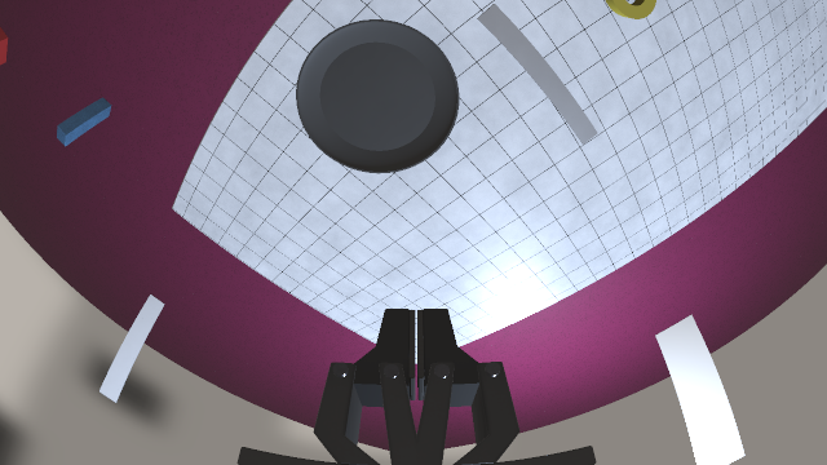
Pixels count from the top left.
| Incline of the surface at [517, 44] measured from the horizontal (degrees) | 0 |
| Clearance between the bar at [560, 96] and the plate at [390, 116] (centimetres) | 5.2 |
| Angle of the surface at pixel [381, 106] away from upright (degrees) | 90 |
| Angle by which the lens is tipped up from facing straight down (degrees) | 40 |
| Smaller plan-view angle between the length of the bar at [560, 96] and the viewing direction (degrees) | 51 |
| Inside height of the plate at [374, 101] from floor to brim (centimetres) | 1.0 |
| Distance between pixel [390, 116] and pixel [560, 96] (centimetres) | 19.8 |
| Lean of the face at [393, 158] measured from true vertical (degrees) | 70 |
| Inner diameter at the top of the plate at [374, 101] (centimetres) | 18.0 |
